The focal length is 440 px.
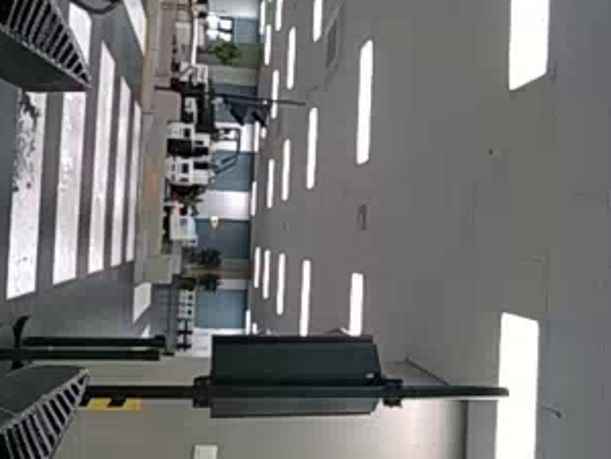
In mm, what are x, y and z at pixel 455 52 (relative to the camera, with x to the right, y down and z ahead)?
(971, -1166, 2997)

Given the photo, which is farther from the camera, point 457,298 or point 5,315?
point 457,298

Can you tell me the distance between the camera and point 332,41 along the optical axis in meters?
5.819

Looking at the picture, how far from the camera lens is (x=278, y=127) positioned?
30.438 feet

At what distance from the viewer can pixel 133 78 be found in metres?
5.358

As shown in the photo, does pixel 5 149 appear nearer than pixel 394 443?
Yes

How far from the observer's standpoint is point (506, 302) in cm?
242.4

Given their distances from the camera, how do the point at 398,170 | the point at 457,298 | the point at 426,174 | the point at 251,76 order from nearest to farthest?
the point at 457,298 < the point at 426,174 < the point at 398,170 < the point at 251,76

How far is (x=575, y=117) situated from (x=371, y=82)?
2629mm

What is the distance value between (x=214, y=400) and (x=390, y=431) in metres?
1.270

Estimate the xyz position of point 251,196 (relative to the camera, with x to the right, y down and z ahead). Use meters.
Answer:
(-1.331, -0.792, 10.639)

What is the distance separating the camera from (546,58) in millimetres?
2214

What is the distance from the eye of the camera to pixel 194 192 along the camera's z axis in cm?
919.6

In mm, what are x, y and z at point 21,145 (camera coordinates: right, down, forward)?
(-1657, -489, 2396)

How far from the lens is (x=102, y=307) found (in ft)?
14.458

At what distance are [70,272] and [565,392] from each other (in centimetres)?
329.7

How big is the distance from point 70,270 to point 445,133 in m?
2.985

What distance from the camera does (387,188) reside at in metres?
3.958

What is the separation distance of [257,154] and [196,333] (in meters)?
4.542

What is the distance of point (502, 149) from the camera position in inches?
98.38

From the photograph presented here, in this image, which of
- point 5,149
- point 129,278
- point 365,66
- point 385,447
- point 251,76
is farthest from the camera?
point 251,76

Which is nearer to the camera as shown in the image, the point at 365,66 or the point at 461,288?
the point at 461,288

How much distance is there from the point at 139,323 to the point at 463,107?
560.0 centimetres
